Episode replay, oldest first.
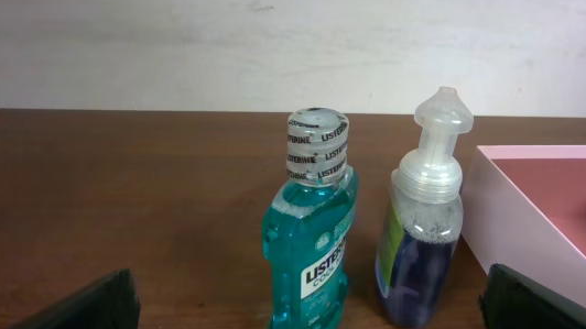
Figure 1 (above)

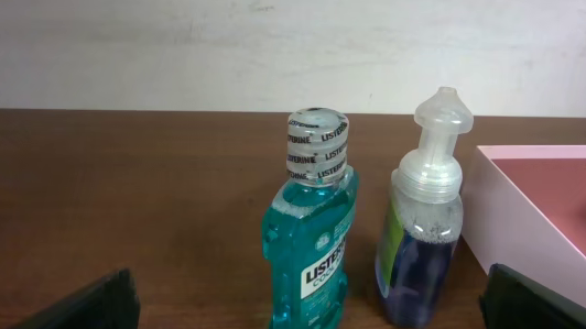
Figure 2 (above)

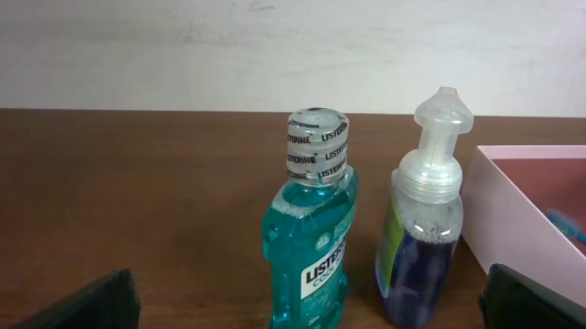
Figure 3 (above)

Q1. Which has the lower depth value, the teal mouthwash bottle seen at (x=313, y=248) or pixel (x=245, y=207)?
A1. teal mouthwash bottle seen at (x=313, y=248)

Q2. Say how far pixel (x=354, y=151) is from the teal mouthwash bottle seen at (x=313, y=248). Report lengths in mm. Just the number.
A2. 341

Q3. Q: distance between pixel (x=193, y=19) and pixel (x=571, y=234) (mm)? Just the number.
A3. 570

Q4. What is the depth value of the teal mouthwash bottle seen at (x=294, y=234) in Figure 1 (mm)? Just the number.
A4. 180

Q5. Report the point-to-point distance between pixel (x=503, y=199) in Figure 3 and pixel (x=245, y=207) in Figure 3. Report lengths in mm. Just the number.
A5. 255

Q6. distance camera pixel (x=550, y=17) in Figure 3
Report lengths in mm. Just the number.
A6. 546

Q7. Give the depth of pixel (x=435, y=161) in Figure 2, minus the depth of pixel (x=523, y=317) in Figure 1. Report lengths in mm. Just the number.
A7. 145

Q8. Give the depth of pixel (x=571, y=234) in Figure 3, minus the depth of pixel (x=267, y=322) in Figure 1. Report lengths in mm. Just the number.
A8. 78

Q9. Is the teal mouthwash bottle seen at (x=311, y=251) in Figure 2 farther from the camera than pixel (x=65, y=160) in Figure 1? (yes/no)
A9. no

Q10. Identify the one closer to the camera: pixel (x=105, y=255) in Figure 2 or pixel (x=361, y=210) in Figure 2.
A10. pixel (x=105, y=255) in Figure 2

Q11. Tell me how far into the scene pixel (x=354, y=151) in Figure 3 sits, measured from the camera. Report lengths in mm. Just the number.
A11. 513

